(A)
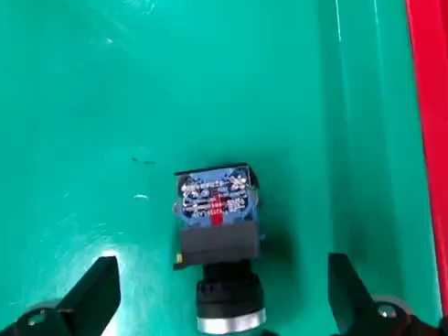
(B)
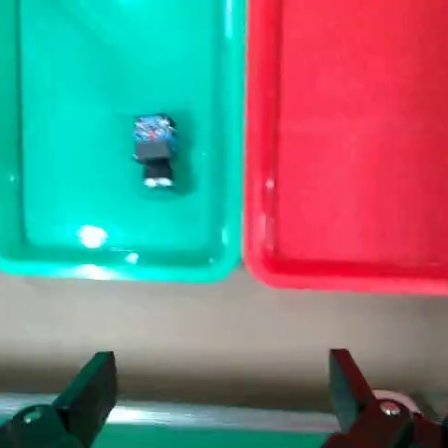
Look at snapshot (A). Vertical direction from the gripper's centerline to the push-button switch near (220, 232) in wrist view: Up.
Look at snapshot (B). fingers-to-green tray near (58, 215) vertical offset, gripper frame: Up: 1.6 in.
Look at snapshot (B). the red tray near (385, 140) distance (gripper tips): 10.7 in.
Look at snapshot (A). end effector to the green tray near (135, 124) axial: 1.7 in.
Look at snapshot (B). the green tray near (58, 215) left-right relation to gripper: Left.
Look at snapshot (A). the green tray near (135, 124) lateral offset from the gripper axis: Left: 2.0 in.
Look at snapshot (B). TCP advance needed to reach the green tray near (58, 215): 9.0 in.
